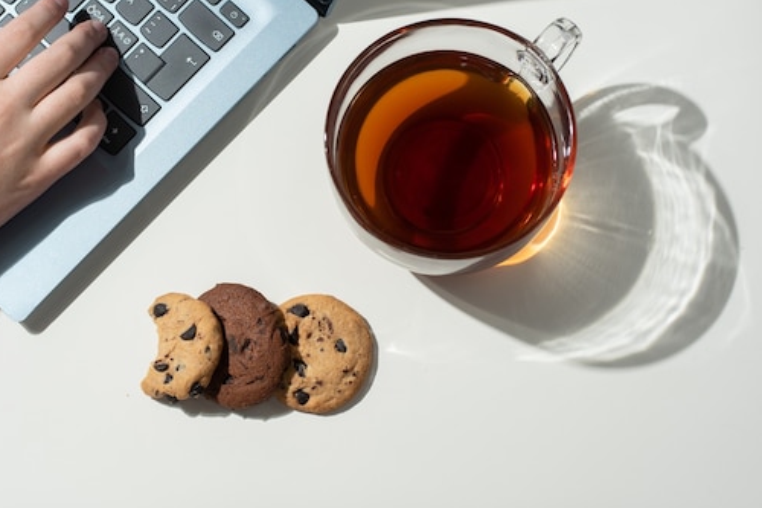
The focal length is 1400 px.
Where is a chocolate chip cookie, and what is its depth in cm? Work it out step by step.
Location: (325, 354)
Endpoints: (320, 412), (329, 295)
Apparent size = √((329 − 320)² + (412 − 295)²) = 117 px
Actual size ≈ 6.8 cm
Distance = focal length × actual size / apparent size = 1400 × 6.8 / 117 = 81.4 cm
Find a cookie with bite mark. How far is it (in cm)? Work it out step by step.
Location: (183, 348)
Endpoints: (174, 401), (189, 296)
Apparent size = √((189 − 174)² + (401 − 296)²) = 106 px
Actual size ≈ 6.0 cm
Distance = focal length × actual size / apparent size = 1400 × 6.0 / 106 = 79.2 cm
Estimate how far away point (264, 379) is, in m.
0.792
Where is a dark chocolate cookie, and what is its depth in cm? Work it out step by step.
Location: (247, 347)
Endpoints: (244, 286), (249, 406)
Apparent size = √((249 − 244)² + (406 − 286)²) = 120 px
Actual size ≈ 6.8 cm
Distance = focal length × actual size / apparent size = 1400 × 6.8 / 120 = 79.3 cm
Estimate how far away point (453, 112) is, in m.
0.815
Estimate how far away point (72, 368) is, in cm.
82.7
